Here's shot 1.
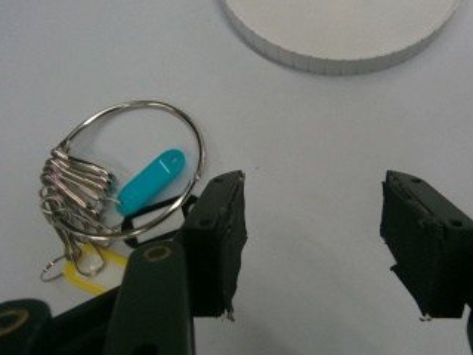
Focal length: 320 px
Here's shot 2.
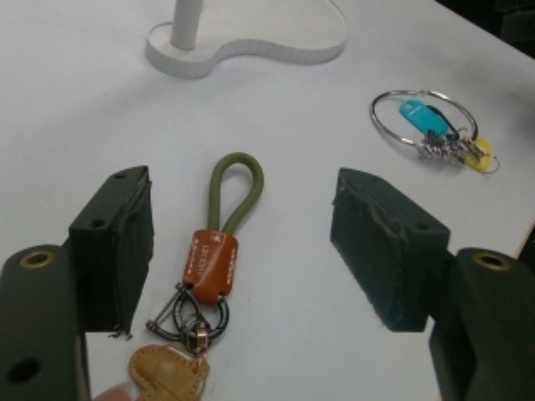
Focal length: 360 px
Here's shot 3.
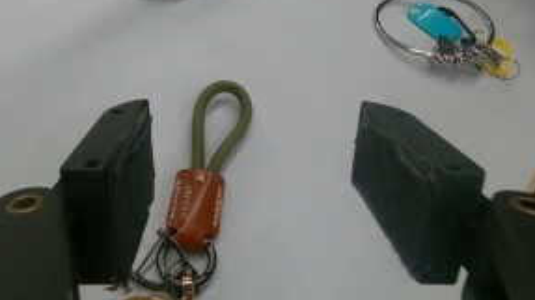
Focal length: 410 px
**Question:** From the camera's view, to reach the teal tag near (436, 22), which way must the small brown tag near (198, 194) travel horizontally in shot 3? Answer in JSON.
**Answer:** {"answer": "right"}

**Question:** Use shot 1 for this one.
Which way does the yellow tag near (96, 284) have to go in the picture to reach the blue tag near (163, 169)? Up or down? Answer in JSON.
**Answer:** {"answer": "up"}

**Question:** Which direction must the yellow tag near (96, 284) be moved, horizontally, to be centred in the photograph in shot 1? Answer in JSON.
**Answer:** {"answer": "right"}

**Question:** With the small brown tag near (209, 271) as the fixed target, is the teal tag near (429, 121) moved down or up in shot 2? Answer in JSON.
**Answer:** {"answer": "down"}

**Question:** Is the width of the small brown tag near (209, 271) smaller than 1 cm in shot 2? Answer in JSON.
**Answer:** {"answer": false}

